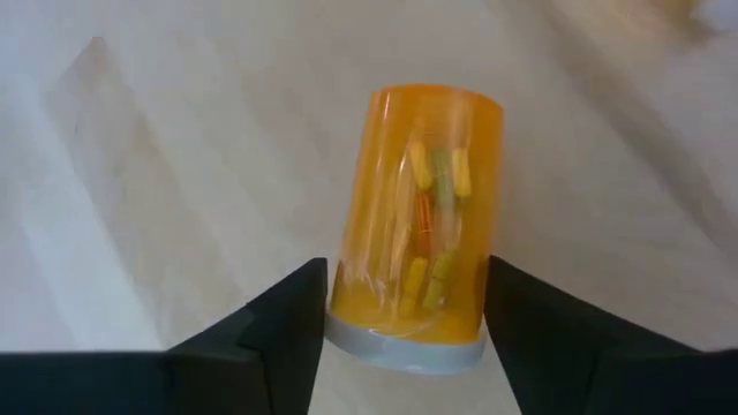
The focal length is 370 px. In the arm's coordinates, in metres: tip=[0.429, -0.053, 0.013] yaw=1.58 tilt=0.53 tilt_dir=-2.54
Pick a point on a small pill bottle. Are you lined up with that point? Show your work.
Small pill bottle: at (406, 310)
Where the gripper would land: (406, 276)
Error right in the image ≈ 0.005 m
Error up in the image ≈ -0.005 m
Image right, in the arm's axes = (cos(yaw), sin(yaw)) = (cos(1.58), sin(1.58)) = (-0.009, 1.000)
Image up, in the arm's axes = (-sin(yaw), cos(yaw)) = (-1.000, -0.009)
Move = error right × image right + error up × image up = 0.005 × (-0.009, 1.000) + (-0.005) × (-1.000, -0.009) = (0.005, 0.005) m
New position = tip + move = (0.429, -0.053) + (0.005, 0.005) = (0.434, -0.048) m
Distance to move = √(0.005² + 0.005²) = 0.007 m
Lined up (within 0.02 m)? 0.007 < 0.02, so yes
